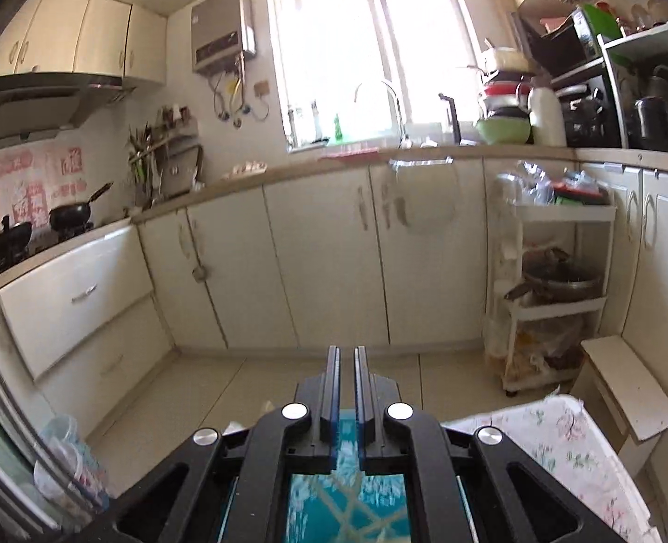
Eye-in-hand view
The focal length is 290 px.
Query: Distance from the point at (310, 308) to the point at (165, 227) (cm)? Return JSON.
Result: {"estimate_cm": 79.6}
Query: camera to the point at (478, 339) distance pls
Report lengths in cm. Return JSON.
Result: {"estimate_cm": 103.2}
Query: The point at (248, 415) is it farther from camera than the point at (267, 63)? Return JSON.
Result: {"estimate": false}
